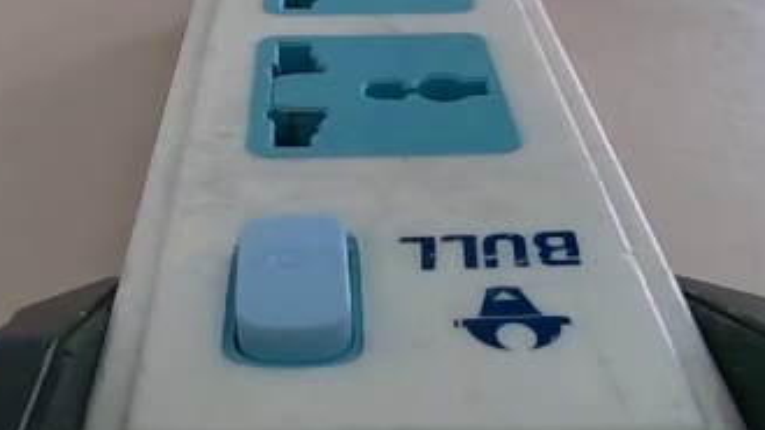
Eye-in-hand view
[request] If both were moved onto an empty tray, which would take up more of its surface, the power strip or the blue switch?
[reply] the power strip
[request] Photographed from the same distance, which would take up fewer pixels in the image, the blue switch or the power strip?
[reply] the blue switch
